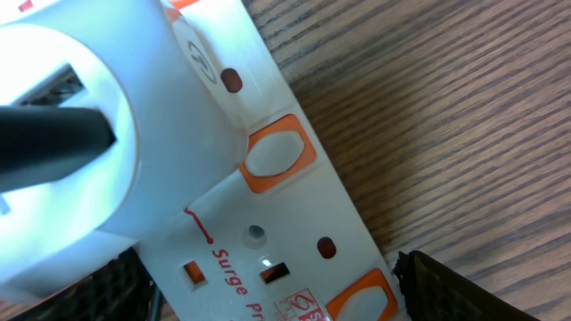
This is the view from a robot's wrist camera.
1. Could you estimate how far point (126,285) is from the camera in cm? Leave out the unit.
7.7
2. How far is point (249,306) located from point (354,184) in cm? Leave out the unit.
5.4
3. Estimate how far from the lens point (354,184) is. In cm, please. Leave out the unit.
10.6
